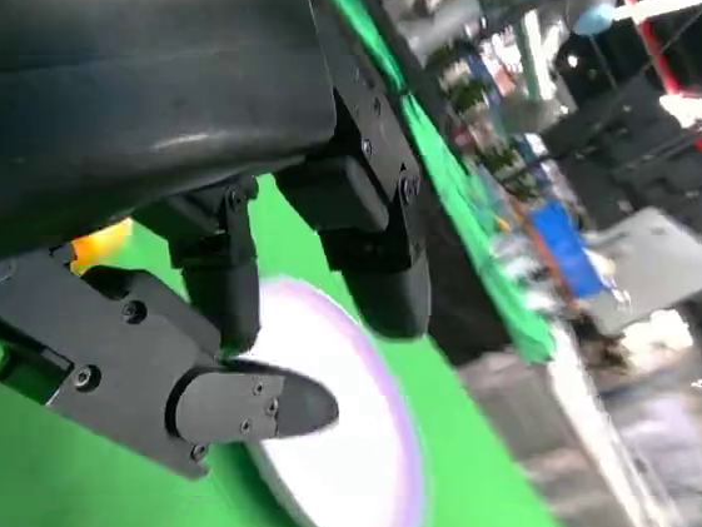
3D dist the plate at (352, 451) to the point at (533, 224) ... 33.2 inches.
the point at (253, 496) camera depth ... 9.9 inches.
camera range to the plate at (352, 451) ... 13.4 inches.
the point at (533, 224) compared to the point at (401, 443), nearer ... The point at (401, 443).
the point at (496, 263) range from camera ... 41.3 inches.
